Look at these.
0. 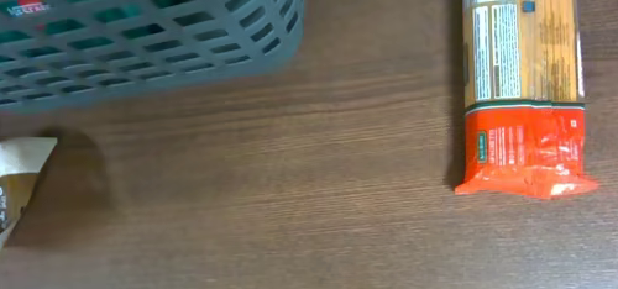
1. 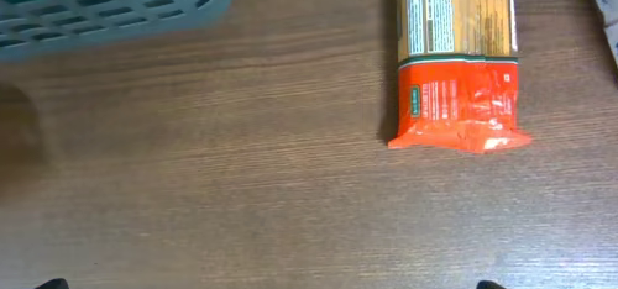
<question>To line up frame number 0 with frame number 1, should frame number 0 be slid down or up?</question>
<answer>up</answer>
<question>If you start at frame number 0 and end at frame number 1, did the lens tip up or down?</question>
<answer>down</answer>
